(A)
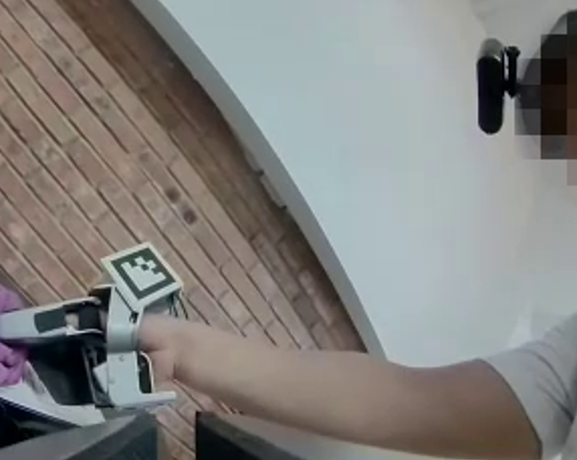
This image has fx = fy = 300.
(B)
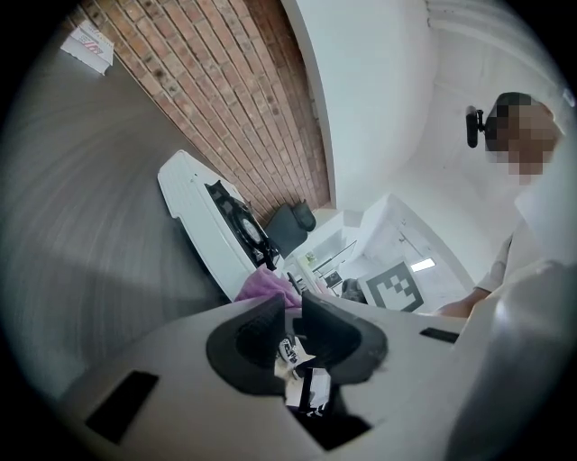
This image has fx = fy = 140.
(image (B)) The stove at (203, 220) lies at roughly 198 millimetres from the camera.
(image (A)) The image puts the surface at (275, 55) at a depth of 745 millimetres.
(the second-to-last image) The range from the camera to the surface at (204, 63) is 661 millimetres.
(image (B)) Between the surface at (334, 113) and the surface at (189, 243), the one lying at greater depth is the surface at (334, 113).
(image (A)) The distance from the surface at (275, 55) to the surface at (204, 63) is 185 millimetres.
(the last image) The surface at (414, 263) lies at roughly 2740 millimetres from the camera.
